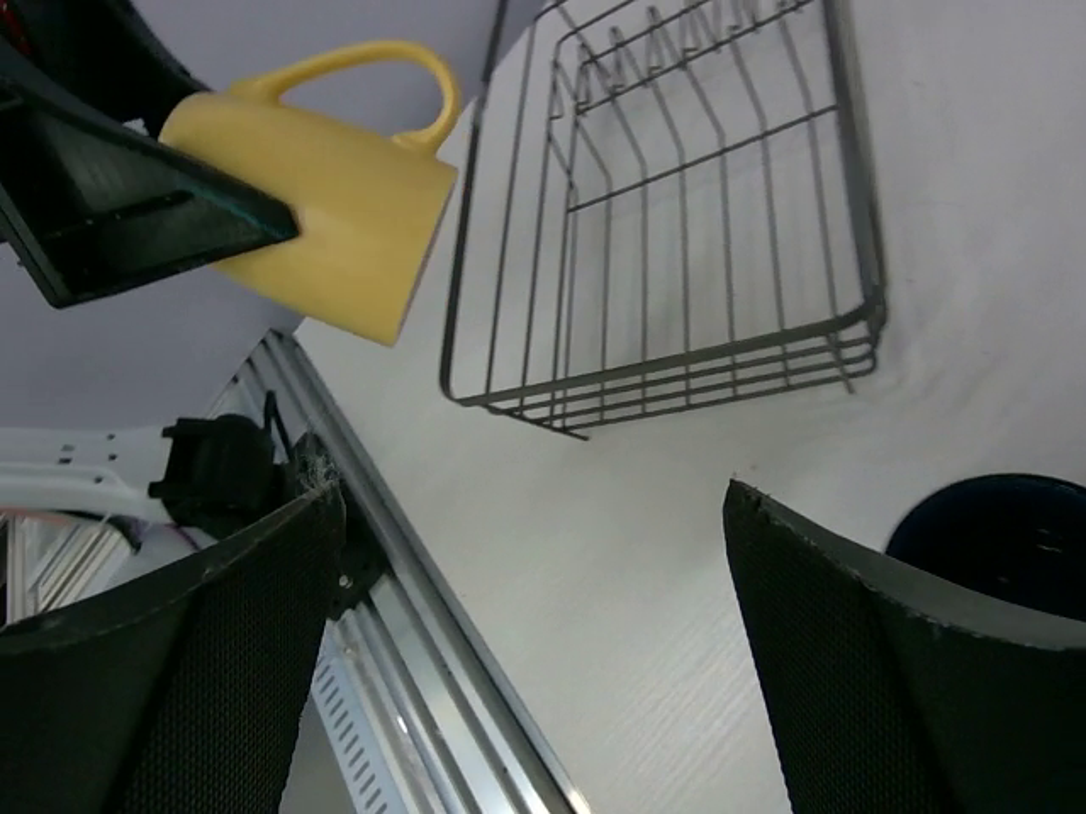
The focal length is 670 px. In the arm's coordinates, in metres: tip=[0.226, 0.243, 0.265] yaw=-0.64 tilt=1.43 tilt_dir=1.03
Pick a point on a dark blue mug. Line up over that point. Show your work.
Dark blue mug: at (1002, 535)
Where the gripper would land: (821, 660)
Gap right in the picture ≈ 0.091 m
Gap up in the picture ≈ 0.030 m
Picture right, in the arm's axes = (cos(yaw), sin(yaw)) = (cos(-0.64), sin(-0.64)) = (0.802, -0.597)
Picture up, in the arm's axes = (-sin(yaw), cos(yaw)) = (0.597, 0.802)
Move = gap right × picture right + gap up × picture up = 0.091 × (0.802, -0.597) + 0.030 × (0.597, 0.802) = (0.091, -0.030) m
Goal = tip + move = (0.226, 0.243) + (0.091, -0.030) = (0.317, 0.213) m
Distance to move = √(0.091² + (-0.030)²) = 0.096 m
Lined up to begin with (within 0.02 m)? 0.096 ≥ 0.02, so no
